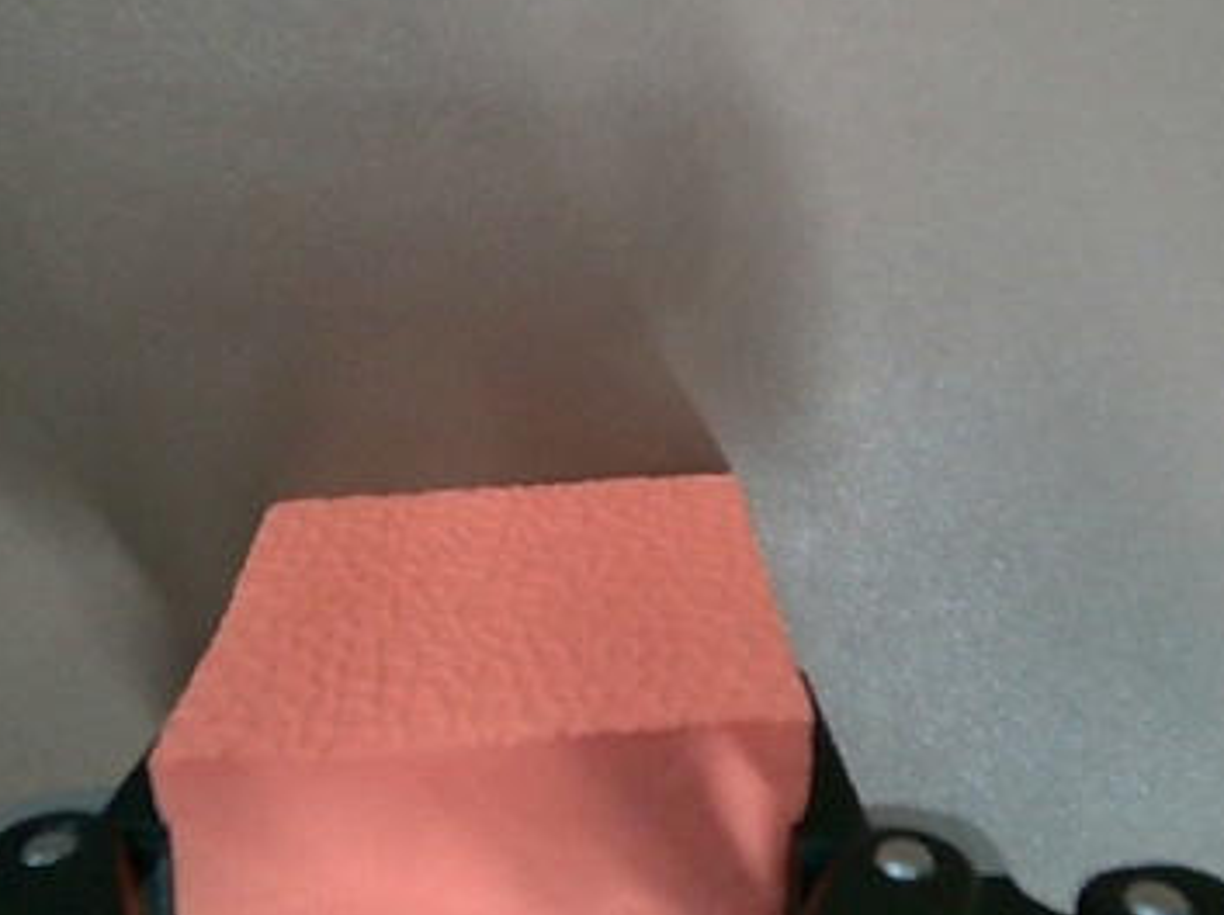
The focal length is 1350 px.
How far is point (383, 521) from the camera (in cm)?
16.3
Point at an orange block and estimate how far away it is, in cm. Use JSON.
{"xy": [487, 750], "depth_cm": 11.7}
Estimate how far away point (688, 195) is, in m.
0.165
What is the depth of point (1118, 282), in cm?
17.0
